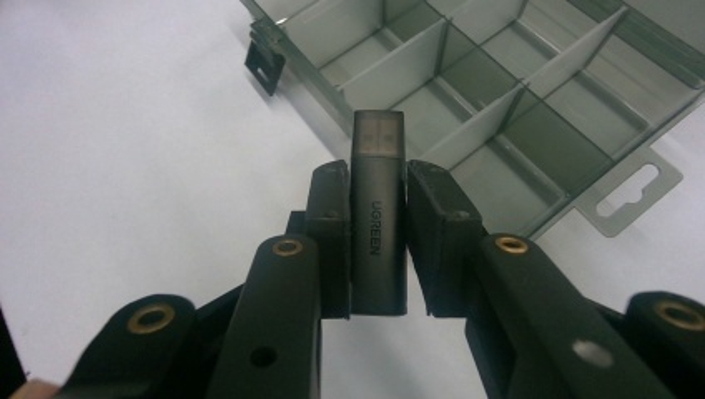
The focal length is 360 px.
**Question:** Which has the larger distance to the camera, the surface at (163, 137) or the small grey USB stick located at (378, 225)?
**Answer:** the surface at (163, 137)

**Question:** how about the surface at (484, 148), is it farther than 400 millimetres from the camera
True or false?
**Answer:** false

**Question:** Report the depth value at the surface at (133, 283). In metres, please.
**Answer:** 0.181 metres

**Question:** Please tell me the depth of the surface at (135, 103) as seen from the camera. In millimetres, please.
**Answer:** 219 millimetres

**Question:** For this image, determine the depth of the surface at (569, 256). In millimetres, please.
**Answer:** 167 millimetres

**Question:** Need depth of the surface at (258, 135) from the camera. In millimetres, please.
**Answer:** 204 millimetres

